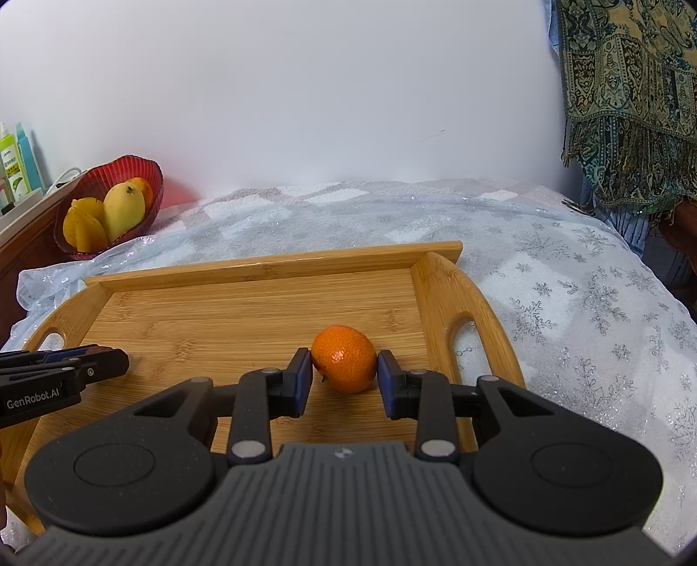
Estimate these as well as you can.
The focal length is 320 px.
what is distance of the surface at column 127, row 92 to the camera
43.6cm
distance from the tangerine @ column 343, row 364 to the surface at column 466, row 329?
9.4cm
how far the surface at column 127, row 92 from the surface at column 100, row 203
25.8cm
Compute the depth of the tangerine @ column 343, row 364 in camera coordinates.
13.6cm
